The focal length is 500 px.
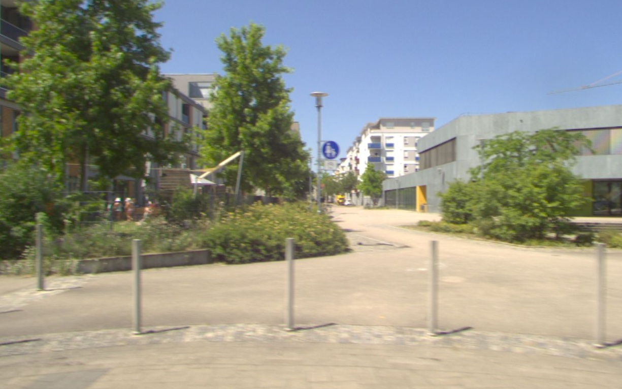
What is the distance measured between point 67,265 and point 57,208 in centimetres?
200

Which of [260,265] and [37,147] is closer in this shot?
[260,265]

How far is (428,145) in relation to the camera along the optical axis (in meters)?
53.7

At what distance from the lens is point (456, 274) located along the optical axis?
28.8ft

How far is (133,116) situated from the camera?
13.1 metres

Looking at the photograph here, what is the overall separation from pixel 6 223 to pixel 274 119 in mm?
12762

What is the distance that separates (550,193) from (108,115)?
1318 centimetres

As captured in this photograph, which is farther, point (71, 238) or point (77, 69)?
point (77, 69)

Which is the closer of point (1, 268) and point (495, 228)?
point (1, 268)

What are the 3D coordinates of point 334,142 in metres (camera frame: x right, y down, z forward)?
(0.76, -1.59, 15.83)

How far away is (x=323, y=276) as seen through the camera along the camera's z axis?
8.60 metres

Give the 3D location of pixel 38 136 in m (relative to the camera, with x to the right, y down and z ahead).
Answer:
(-6.56, -1.34, 12.51)

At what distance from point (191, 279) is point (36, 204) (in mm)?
4271

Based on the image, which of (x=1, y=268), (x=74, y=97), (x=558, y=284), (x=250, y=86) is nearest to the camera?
(x=558, y=284)

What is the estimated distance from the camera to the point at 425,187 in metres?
58.5

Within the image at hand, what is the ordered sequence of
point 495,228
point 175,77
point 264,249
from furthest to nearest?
point 495,228, point 175,77, point 264,249

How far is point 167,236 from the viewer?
35.6 ft

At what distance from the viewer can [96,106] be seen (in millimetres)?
11857

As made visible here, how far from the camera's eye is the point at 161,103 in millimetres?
12786

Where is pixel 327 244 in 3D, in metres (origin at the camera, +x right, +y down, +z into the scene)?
(0.45, 1.27, 13.20)

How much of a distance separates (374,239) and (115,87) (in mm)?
9876

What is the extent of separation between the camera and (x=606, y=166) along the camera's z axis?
3648 centimetres

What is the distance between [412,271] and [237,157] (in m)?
14.4
